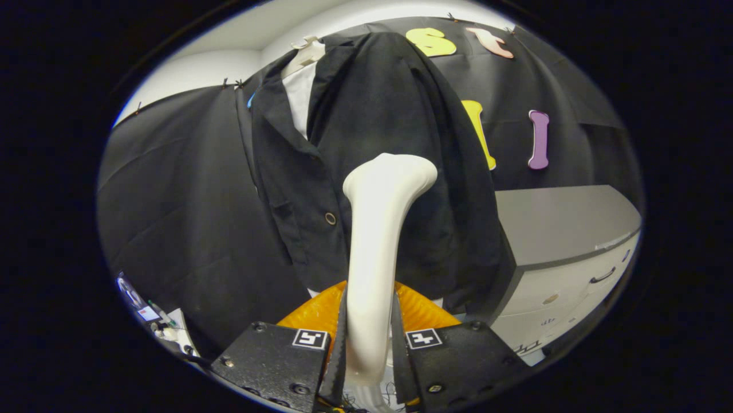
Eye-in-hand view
the white garment steamer at column 374, row 240 depth (from camera): 0.128m
range to the point at column 426, row 252: 0.273m
the black jacket at column 366, row 143 or the round button at column 330, row 217 farther away: The round button
